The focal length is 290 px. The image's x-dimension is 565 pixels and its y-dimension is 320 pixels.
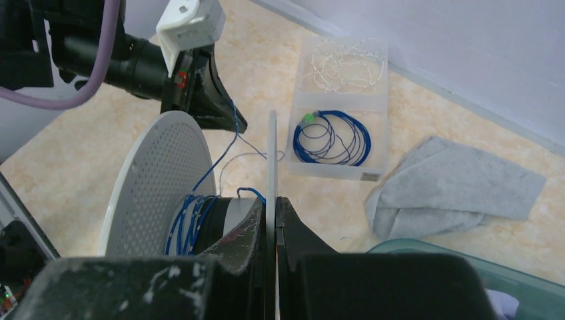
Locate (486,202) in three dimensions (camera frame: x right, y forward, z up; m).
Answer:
(0.313, 0.437, -0.062)

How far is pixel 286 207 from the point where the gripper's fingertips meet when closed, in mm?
25

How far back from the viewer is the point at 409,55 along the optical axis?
592 mm

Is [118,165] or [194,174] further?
[118,165]

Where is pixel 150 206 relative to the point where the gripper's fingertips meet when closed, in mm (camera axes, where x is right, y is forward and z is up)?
(-63, -3, -2)

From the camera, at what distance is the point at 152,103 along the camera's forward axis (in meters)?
0.656

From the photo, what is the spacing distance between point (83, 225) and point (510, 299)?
714 mm

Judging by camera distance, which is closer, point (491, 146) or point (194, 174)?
point (194, 174)

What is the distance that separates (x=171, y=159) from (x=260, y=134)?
1.377ft

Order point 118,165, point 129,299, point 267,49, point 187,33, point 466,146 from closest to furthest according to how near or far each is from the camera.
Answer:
1. point 129,299
2. point 187,33
3. point 466,146
4. point 118,165
5. point 267,49

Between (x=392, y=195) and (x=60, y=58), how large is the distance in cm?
46.8

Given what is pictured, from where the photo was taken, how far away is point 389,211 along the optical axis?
0.477 meters

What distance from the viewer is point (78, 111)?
26.67 inches

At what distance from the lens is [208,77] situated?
30.8cm

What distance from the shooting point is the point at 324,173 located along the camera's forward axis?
508 mm

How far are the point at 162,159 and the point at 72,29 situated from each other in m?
0.207

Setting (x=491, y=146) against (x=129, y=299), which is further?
(x=491, y=146)

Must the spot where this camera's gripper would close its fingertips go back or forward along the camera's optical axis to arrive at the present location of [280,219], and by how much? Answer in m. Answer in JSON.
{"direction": "back", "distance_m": 0.041}

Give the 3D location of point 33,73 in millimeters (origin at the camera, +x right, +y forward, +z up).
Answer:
(-220, 252, 78)

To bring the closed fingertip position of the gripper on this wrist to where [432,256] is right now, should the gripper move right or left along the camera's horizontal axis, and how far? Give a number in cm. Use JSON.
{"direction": "right", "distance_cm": 2.2}

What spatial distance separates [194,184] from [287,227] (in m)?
0.121

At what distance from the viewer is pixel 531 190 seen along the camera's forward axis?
18.41 inches

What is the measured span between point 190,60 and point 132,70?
0.209 ft

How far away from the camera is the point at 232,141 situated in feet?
1.920

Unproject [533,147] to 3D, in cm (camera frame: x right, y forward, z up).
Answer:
(44.0, 50.0, 2.6)

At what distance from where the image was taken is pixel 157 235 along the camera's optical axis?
152 mm

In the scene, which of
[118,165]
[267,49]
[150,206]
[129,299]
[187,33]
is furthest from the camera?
[267,49]
